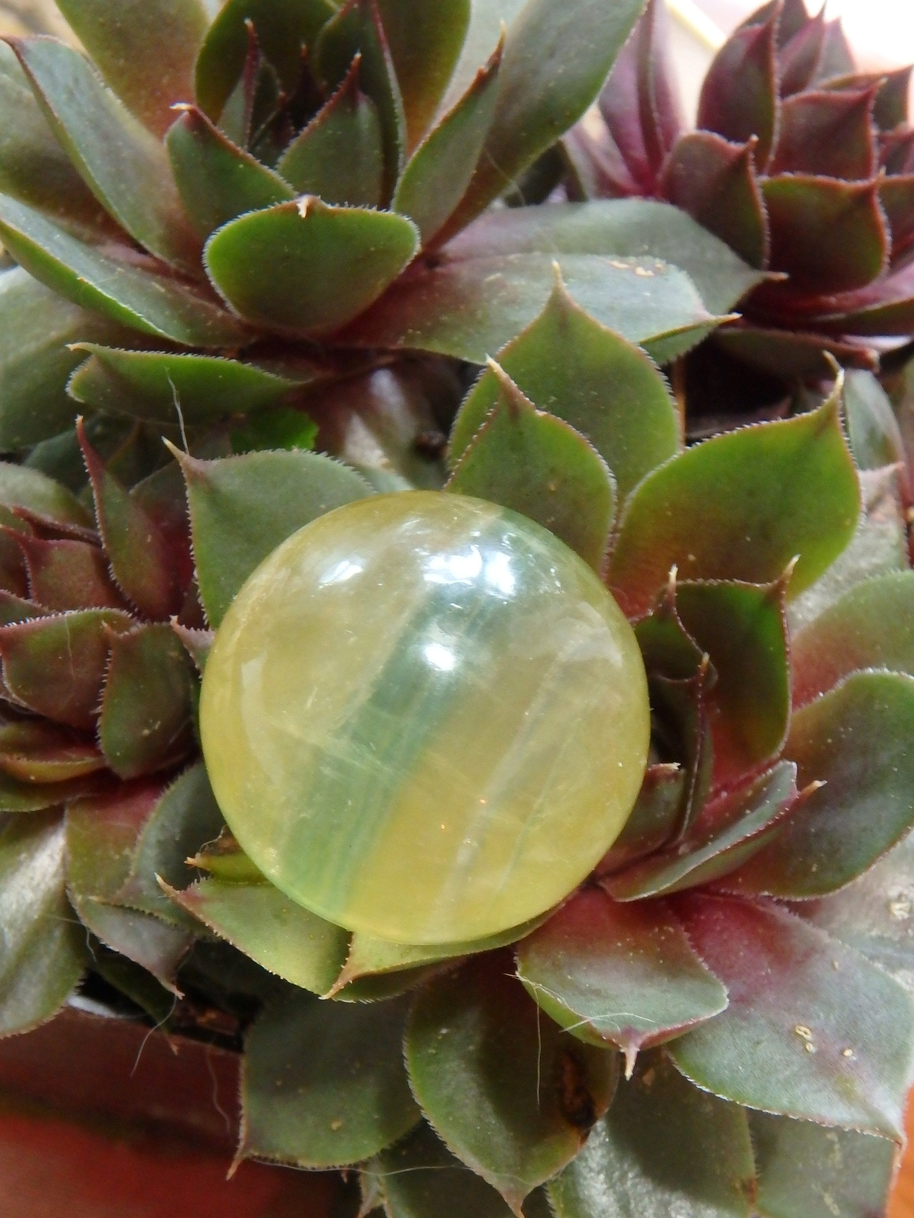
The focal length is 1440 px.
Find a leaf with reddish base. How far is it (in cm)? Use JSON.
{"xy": [741, 509], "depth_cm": 10.2}
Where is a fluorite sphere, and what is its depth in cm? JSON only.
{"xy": [427, 718], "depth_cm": 8.4}
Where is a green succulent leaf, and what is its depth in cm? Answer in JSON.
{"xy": [522, 296], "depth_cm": 11.8}
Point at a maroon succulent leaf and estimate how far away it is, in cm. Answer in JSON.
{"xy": [617, 973], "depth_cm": 9.7}
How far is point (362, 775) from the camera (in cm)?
8.5
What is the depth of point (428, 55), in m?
0.122
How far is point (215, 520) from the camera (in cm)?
10.4
